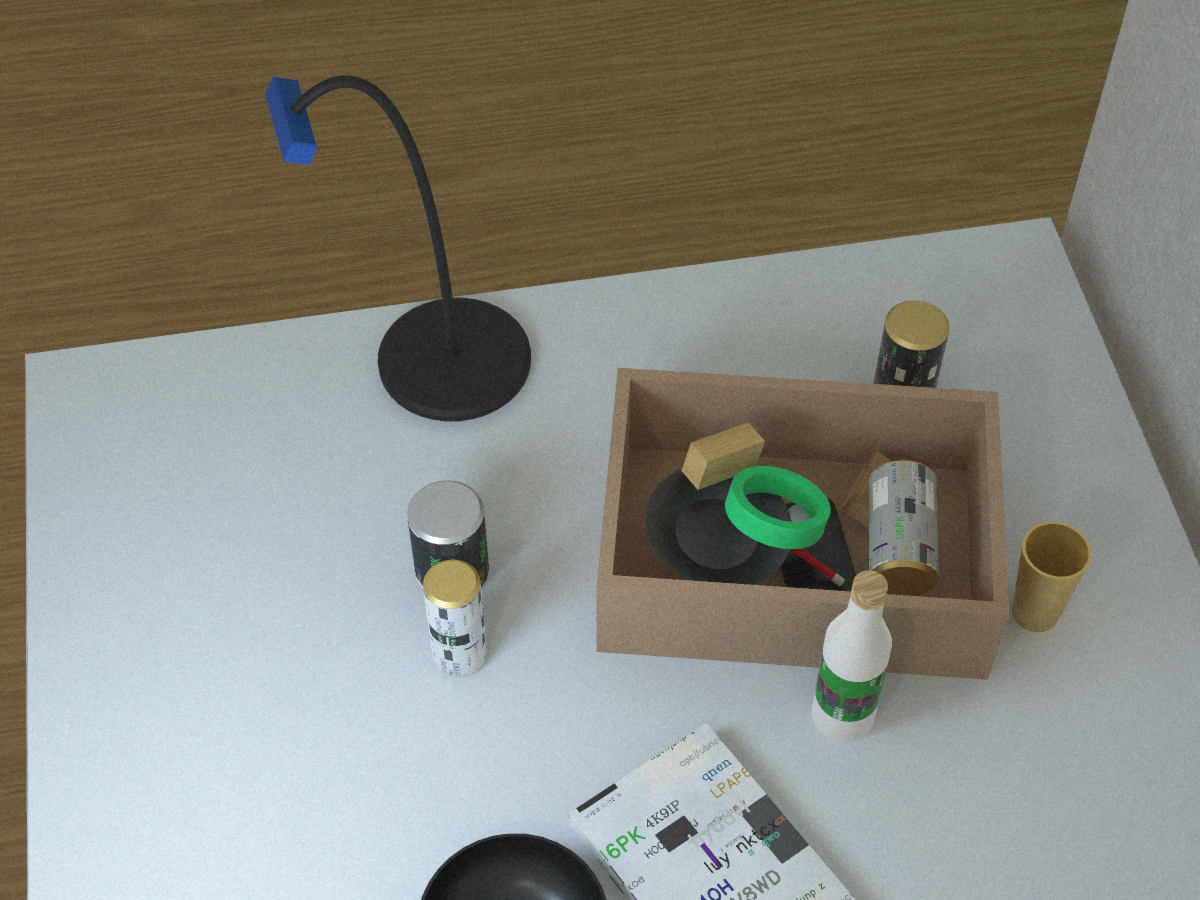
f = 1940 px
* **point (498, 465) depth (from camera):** 2.02 meters.
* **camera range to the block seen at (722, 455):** 1.87 meters.
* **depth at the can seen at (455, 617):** 1.78 meters.
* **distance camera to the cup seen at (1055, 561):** 1.88 meters.
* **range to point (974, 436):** 1.97 meters.
